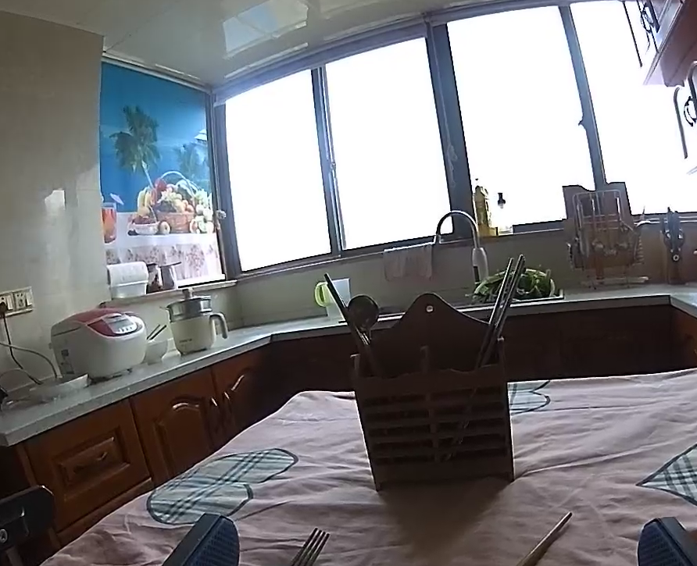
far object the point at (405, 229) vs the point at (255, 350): The point at (405, 229).
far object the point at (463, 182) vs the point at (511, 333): The point at (463, 182).
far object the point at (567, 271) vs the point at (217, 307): The point at (217, 307).
